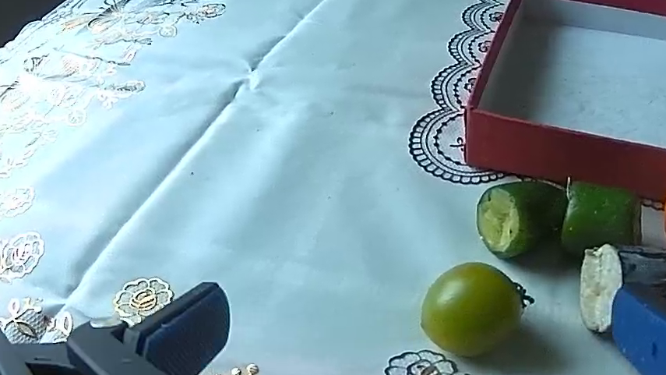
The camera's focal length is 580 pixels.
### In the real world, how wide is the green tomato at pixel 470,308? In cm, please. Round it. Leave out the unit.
3

